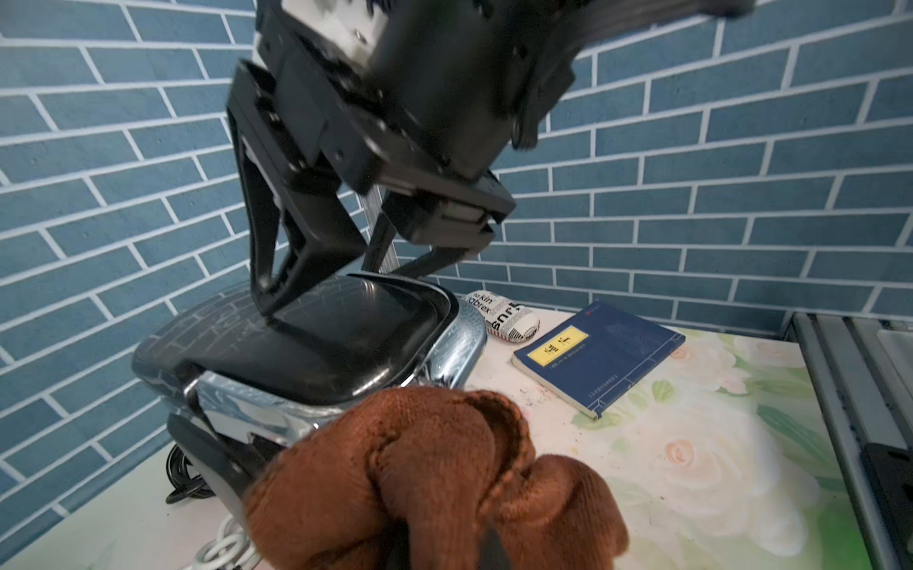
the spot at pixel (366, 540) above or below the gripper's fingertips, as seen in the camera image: Below
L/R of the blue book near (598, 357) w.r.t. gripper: Right
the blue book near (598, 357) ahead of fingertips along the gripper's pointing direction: 28 centimetres
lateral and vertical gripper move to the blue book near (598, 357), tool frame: Right: 20 centimetres; down: 16 centimetres
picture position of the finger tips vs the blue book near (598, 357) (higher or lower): Lower
